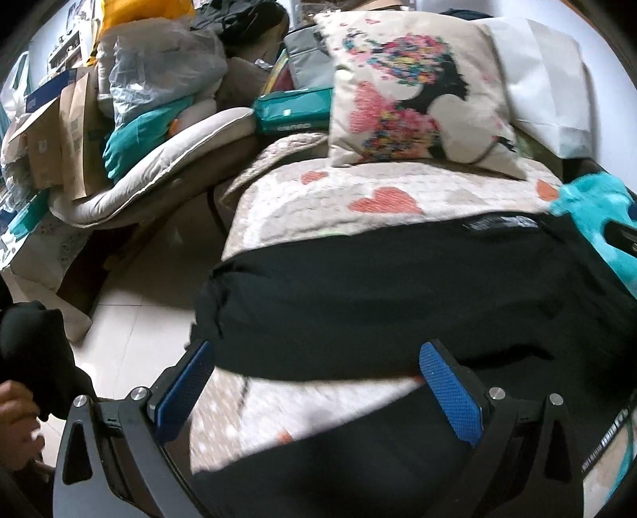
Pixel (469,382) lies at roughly 3 inches from the camera.
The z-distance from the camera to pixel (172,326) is 25 inches.
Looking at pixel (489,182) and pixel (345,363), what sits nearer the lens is pixel (345,363).
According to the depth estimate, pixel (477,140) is 12 inches from the camera.
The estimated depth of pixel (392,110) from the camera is 12 inches.
